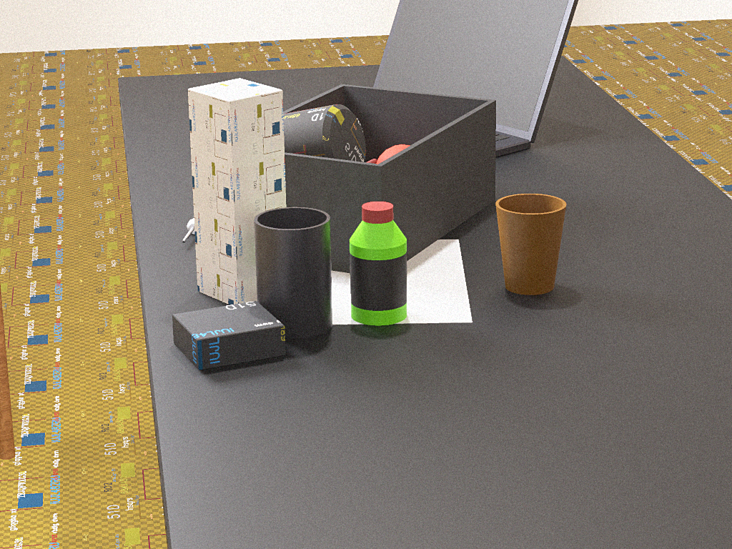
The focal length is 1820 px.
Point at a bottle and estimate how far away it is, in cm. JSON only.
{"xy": [378, 268], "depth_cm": 173.5}
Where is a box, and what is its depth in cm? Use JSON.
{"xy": [228, 335], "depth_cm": 165.6}
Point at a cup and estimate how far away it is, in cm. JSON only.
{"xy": [530, 241], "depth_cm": 180.4}
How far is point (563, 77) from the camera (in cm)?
271.4
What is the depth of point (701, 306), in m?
1.792
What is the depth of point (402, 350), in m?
1.694
